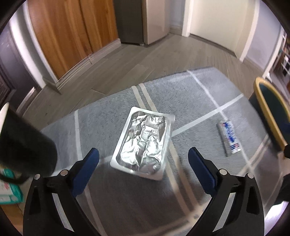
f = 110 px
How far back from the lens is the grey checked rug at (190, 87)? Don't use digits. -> One hundred ninety-six millimetres.
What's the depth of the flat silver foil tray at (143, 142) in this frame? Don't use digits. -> One hundred forty-one millimetres.
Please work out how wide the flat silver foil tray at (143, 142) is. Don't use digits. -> Sixty-five millimetres.
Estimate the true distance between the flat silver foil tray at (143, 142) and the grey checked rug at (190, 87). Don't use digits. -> One hundred thirty-nine millimetres.
